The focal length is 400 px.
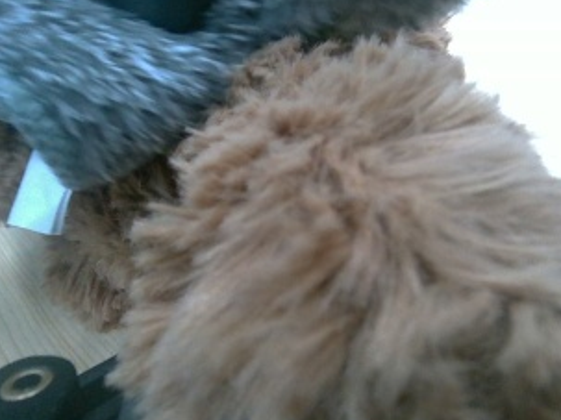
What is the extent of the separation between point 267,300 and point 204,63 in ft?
0.188

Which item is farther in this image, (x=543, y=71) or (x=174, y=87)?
(x=543, y=71)

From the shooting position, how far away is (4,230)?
0.883 ft

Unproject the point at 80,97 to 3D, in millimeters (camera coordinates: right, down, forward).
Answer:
(-45, -26, 92)

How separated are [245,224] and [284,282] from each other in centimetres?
1.2

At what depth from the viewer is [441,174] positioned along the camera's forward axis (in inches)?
2.64

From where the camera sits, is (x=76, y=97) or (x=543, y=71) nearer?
(x=76, y=97)

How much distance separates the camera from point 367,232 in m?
0.061

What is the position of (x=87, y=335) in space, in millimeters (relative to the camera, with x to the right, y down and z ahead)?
(-86, 56, 180)

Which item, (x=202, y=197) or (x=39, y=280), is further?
(x=39, y=280)

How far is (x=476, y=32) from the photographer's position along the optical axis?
31.8 centimetres

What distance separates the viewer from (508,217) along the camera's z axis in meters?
0.062

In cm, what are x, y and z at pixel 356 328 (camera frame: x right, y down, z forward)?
(1.1, 1.6, 5.5)

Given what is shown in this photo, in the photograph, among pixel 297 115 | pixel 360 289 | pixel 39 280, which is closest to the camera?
pixel 360 289

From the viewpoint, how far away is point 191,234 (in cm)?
7.0

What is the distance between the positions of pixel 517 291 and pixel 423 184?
0.070ft

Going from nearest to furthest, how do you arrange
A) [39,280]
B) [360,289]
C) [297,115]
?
[360,289], [297,115], [39,280]

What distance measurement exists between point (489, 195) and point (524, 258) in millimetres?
11

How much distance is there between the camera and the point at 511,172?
6.6 centimetres

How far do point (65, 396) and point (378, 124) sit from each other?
7.2 cm

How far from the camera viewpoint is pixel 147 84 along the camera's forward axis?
0.094 meters

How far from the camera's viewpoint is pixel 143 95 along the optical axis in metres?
0.094
